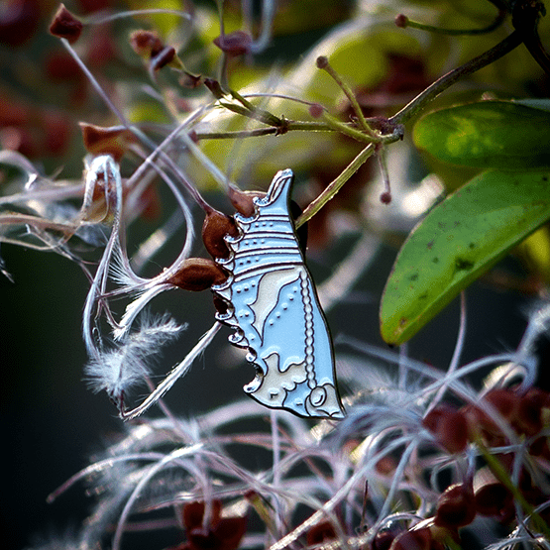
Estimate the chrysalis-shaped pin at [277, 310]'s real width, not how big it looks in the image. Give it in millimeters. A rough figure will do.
From the image, the width of the chrysalis-shaped pin at [277, 310] is estimated at 13 mm.
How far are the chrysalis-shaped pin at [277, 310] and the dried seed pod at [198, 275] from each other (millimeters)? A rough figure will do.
Going straight from the chrysalis-shaped pin at [277, 310] to the dried seed pod at [198, 275] covers 12 mm.
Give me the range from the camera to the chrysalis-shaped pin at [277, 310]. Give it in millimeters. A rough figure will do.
Measured from the camera, the chrysalis-shaped pin at [277, 310] is 132 mm away.
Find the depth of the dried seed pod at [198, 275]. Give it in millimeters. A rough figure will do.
The z-distance from the camera to the dried seed pod at [198, 275] is 130 mm.
